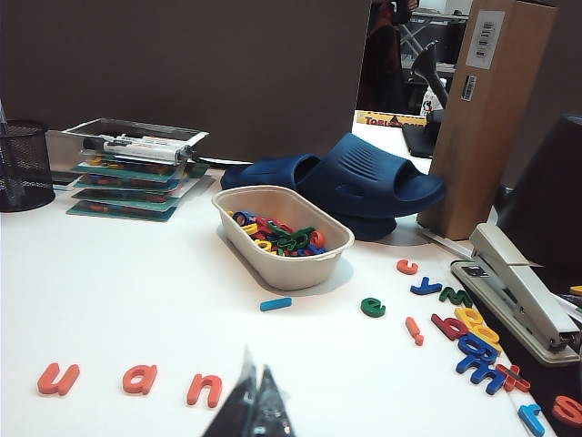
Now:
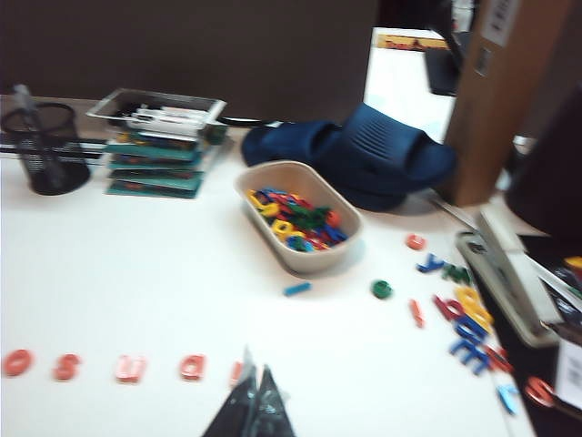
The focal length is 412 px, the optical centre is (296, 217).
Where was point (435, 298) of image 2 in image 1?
[434, 317]
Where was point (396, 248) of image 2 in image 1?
[386, 271]
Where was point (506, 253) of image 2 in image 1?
[510, 267]
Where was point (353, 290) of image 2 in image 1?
[340, 307]
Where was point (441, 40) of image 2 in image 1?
[417, 118]
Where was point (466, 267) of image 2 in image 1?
[464, 290]
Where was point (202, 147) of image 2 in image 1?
[180, 177]
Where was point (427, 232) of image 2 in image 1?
[419, 259]
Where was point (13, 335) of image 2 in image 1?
out of view
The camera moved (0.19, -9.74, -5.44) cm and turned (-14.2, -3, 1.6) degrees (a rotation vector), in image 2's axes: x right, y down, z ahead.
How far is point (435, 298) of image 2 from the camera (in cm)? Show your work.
In image 1: (434, 317)
Lens distortion: small
Without the rotation = (434, 317) rotated by (14.2, 3, -1.6) degrees = (456, 210)
Shift in y = 210 - 298 = -88 px
Pixels from centre = 210 - 217 = -7 px
Depth = (focal length * move down - pixels from centre * move ahead) / shift = (412 * (-9.74) - (-7) * (-5.44)) / (-88) = (-4012.88 - 38.08) / (-88) = -4050.96 / (-88) = 46.0 cm
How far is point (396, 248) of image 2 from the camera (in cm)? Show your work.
In image 1: (386, 271)
Lens distortion: small
Without the rotation = (386, 271) rotated by (14.2, 3, -1.6) degrees = (409, 166)
Shift in y = 166 - 248 = -82 px
Pixels from centre = 166 - 217 = -51 px
Depth = (focal length * move down - pixels from centre * move ahead) / shift = (412 * (-9.74) - (-51) * (-5.44)) / (-82) = (-4012.88 - 277.44) / (-82) = -4290.32 / (-82) = 52.3 cm
